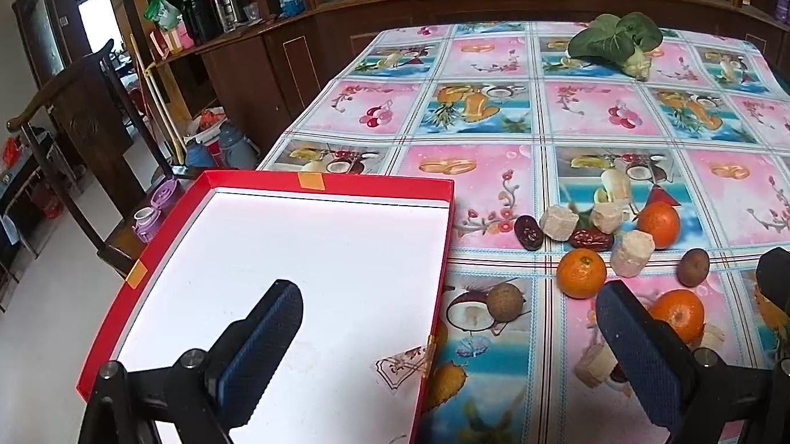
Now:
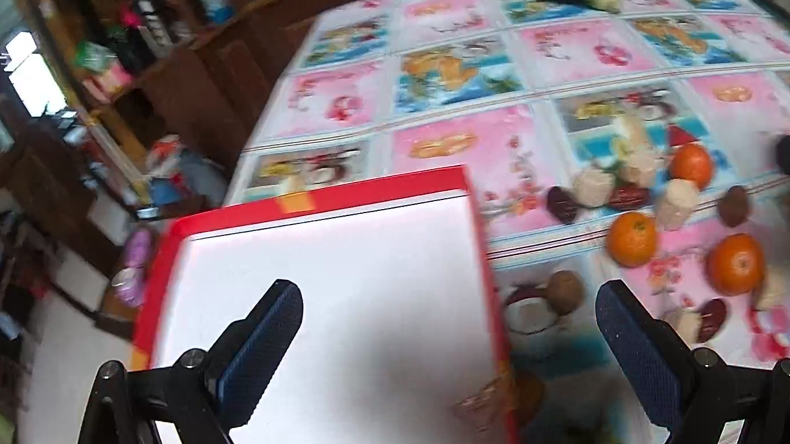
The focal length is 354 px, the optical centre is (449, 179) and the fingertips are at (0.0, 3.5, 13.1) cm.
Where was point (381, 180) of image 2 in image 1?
[383, 178]
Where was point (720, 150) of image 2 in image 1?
[698, 218]
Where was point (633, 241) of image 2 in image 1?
[576, 273]
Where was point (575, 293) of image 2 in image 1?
[514, 307]
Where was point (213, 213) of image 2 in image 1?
[240, 172]
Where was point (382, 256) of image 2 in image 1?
[366, 240]
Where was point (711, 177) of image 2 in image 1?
[676, 238]
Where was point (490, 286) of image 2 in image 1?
[444, 283]
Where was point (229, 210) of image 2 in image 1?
[254, 174]
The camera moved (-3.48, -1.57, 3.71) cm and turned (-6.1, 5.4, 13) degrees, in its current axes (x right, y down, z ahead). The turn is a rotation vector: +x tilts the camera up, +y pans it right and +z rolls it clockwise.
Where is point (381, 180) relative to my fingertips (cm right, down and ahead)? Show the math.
Same point in image 1: (383, 178)
Lens distortion: small
Without the rotation = (383, 178) rotated by (6.1, -5.4, -13) degrees = (345, 159)
Parallax in x = 345 − 381 = -36 px
Pixels from centre = 345 − 449 = -104 px
Depth = (focal length × move right − pixels from centre × move ahead) / parallax = (354 × (-3.48) − (-104) × 3.71) / (-36) = (-1231.92 − (-385.84)) / (-36) = -846.08 / (-36) = 23.5 cm
Right of the camera = (x − centre x) × depth / focal length = (381 − 449) × 23.5 / 354 = -4.5 cm
Down from the camera = (y − centre y) × depth / focal length = (180 − 179) × 23.5 / 354 = 0.1 cm
Offset = (right, down, depth) − fingertips = (-4.5, 0.1, 23.5) − (0.0, 3.5, 13.1) = (-4.5, -3.4, 10.4) cm
Would closing now pinch that exact spot? no
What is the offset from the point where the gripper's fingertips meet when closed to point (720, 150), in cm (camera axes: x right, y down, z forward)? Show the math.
Same point in image 1: (698, 218)
Lens distortion: too large to triangulate
Estimated depth ≈ 22.3 cm
Right of the camera ≈ 21.8 cm
Down from the camera ≈ -2.4 cm
Offset = (right, down, depth) − fingertips = (21.8, -2.4, 22.3) − (0.0, 3.5, 13.1) = (21.8, -5.9, 9.2) cm
Would closing now pinch that exact spot? no
